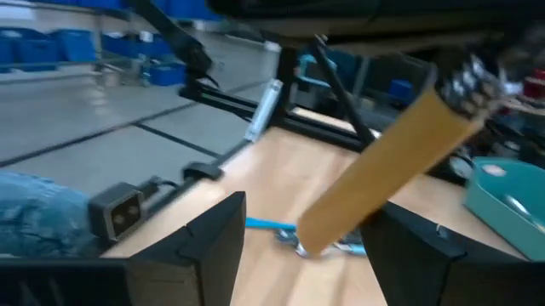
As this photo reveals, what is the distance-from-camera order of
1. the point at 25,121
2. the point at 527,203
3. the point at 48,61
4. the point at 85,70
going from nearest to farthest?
the point at 527,203 < the point at 25,121 < the point at 48,61 < the point at 85,70

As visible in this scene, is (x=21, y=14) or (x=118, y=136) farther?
(x=21, y=14)

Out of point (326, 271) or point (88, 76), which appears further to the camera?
point (88, 76)

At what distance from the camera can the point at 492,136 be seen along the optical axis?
98.65 inches

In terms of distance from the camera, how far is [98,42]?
310.4 centimetres

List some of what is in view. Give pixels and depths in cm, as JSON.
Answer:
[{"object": "orange handle", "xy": [384, 166], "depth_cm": 7.5}]

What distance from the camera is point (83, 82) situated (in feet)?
9.577

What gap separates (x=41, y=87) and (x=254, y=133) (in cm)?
300.8

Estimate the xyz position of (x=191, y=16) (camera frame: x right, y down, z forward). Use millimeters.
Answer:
(-1003, -1659, 3304)

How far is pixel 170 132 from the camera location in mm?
2265

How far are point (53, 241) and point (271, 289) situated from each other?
22.0 centimetres

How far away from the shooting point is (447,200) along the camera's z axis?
488mm

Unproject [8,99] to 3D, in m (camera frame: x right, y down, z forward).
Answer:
(-2.166, -0.451, 2.233)

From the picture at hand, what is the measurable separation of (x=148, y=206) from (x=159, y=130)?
2.103 m

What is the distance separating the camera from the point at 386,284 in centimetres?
8.4

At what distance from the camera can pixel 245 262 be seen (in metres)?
0.293

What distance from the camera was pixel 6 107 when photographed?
210.9cm

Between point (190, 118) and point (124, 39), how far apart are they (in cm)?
133.9
